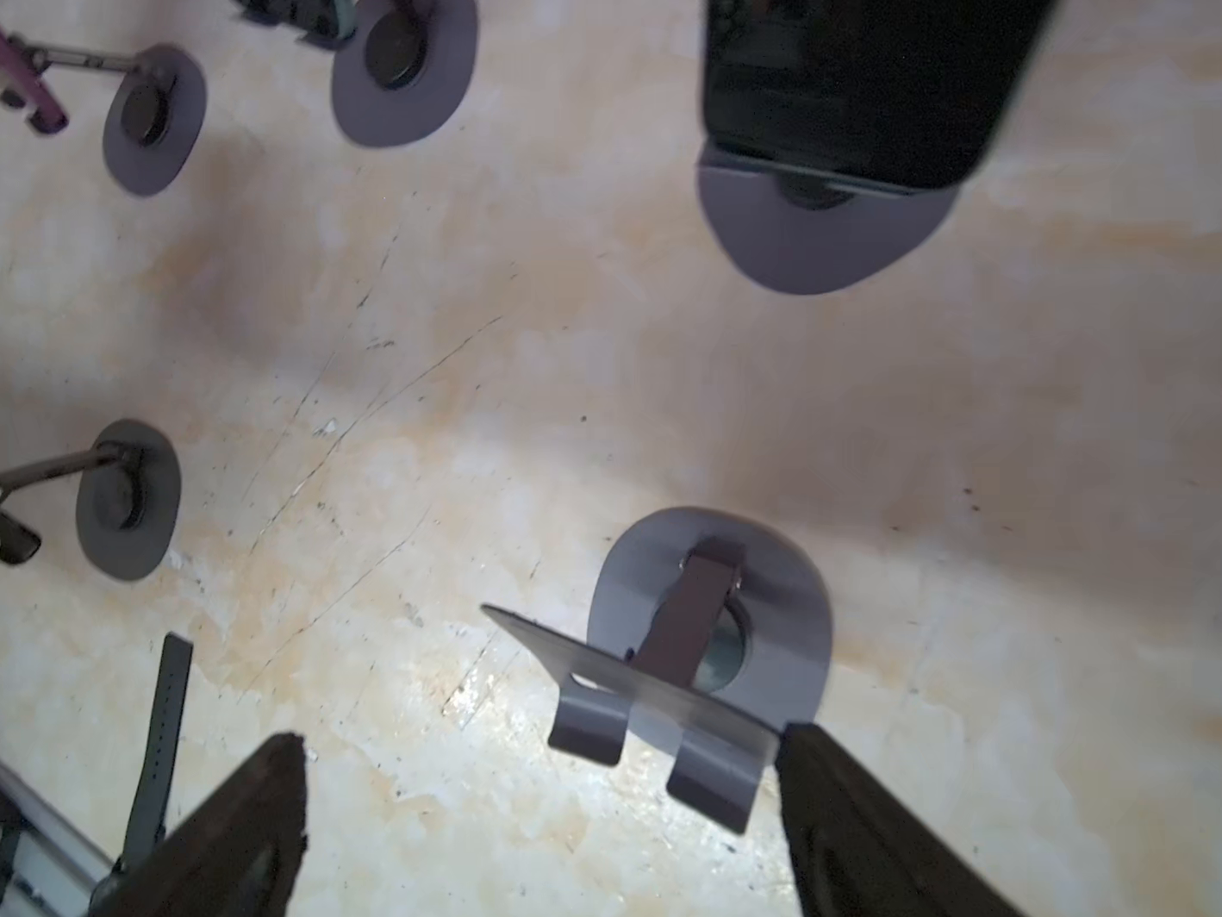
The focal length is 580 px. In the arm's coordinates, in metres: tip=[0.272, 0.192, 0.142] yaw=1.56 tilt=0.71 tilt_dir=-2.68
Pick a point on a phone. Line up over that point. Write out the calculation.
Phone: at (867, 48)
Spot straight below the gripper: (666, 647)
Gap right in the image ~ 0.065 m
Gap up in the image ~ 0.138 m
Image right, in the arm's axes = (cos(yaw), sin(yaw)) = (cos(1.56), sin(1.56)) = (0.011, 1.000)
Image up, in the arm's axes = (-sin(yaw), cos(yaw)) = (-1.000, 0.011)
Move = gap right * image right + gap up * image up = 0.065 * (0.011, 1.000) + 0.138 * (-1.000, 0.011) = (-0.137, 0.067) m
Target = tip + move = (0.272, 0.192) + (-0.137, 0.067) = (0.135, 0.259) m
Distance to move = sqrt((-0.137)**2 + 0.067**2) = 0.153 m
Lined up before moving (within 0.02 m)? 0.153 >= 0.02, so no
